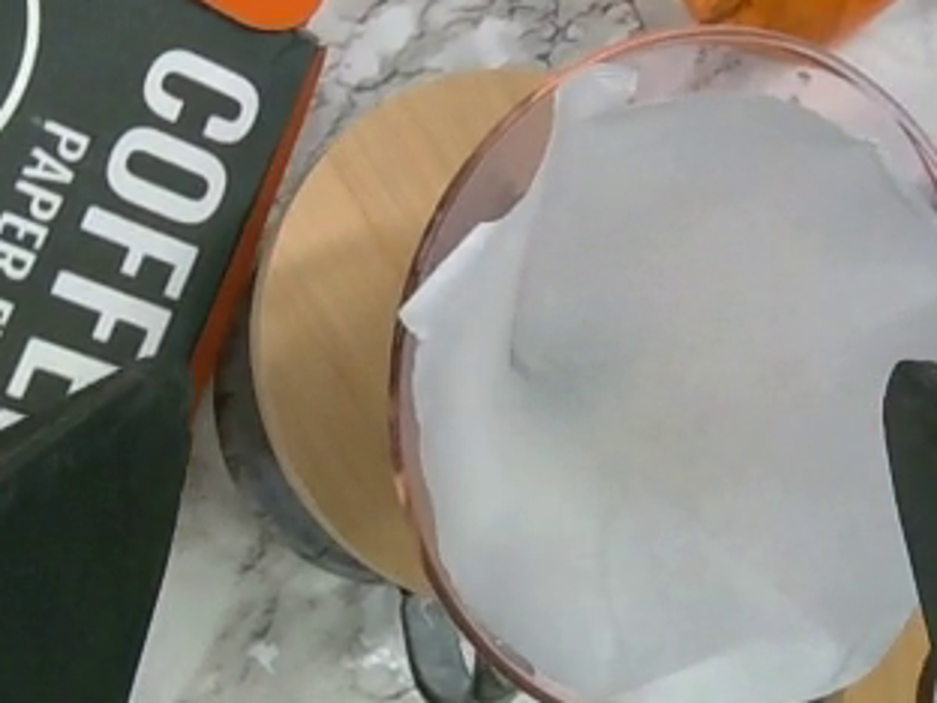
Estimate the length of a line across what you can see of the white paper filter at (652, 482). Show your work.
Physical size: about 9.6 cm
Edge pixels: (596, 700), (752, 98)
Apparent size = sqrt((752 - 596)^2 + (700 - 98)^2) = 622 px
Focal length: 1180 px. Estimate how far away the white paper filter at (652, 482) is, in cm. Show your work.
Depth = focal length * physical size / apparent size = 1180 * 9.6 / 622 = 18.2 cm
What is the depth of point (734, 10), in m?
0.428
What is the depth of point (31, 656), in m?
0.106
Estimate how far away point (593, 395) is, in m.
0.183
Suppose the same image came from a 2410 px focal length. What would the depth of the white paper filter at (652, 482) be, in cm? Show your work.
Depth = focal length * physical size / apparent size = 2410 * 9.6 / 622 = 37.2 cm
